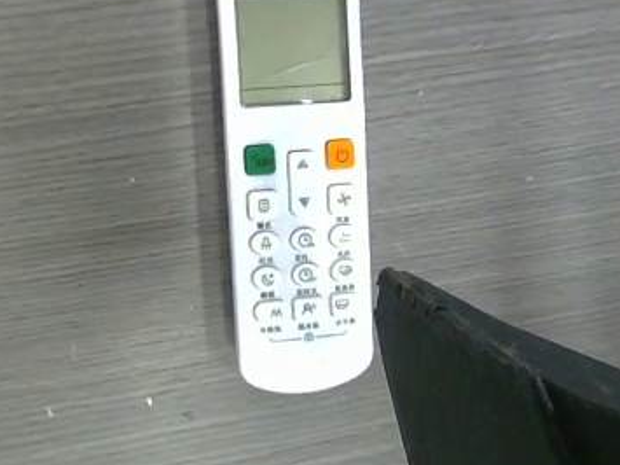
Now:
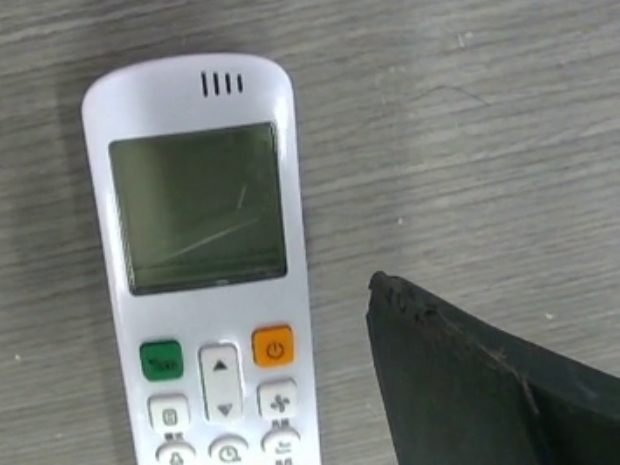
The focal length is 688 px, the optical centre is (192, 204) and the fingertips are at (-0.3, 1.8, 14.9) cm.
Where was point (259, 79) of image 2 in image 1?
out of view
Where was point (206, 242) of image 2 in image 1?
[295, 69]
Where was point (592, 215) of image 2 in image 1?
[557, 101]
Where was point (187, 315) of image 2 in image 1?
[280, 125]
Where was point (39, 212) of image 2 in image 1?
[162, 62]
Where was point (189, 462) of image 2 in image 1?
[274, 247]
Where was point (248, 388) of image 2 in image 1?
[321, 187]
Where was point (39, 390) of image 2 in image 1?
[145, 209]
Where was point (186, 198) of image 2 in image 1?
[283, 37]
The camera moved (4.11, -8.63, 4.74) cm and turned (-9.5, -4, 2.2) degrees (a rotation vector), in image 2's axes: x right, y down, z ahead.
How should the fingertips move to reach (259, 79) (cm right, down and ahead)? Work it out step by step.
Match in image 1: out of view, so can't triangulate
Estimated depth: about 14.5 cm
Right of the camera = (x - centre x) * depth / focal length = (259 - 192) * 14.5 / 688 = 1.4 cm
Down from the camera = (y - centre y) * depth / focal length = (79 - 204) * 14.5 / 688 = -2.6 cm
From the fingertips = (right, down, depth) - fingertips = (1.4, -2.6, 14.5) - (-0.3, 1.8, 14.9) = (1.7, -4.4, -0.4) cm
Between the fingers? no
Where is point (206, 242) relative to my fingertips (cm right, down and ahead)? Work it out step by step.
Match in image 1: (295, 69)
Lens distortion: small
Without the rotation = (295, 69) rotated by (9.5, 4, -2.2) degrees = (343, -62)
Disparity in y = -62 - 242 = -304 px
Pixels from centre = -62 - 204 = -266 px
Depth = (focal length * move down - pixels from centre * move ahead) / disparity = (688 * (-8.63) - (-266) * 4.74) / (-304) = (-5937.44 - (-1260.84)) / (-304) = -4676.6 / (-304) = 15.4 cm
Right of the camera = (x - centre x) * depth / focal length = (206 - 192) * 15.4 / 688 = 0.3 cm
Down from the camera = (y - centre y) * depth / focal length = (242 - 204) * 15.4 / 688 = 0.9 cm
From the fingertips = (right, down, depth) - fingertips = (0.3, 0.9, 15.4) - (-0.3, 1.8, 14.9) = (0.6, -0.9, 0.5) cm
Between the fingers? maybe
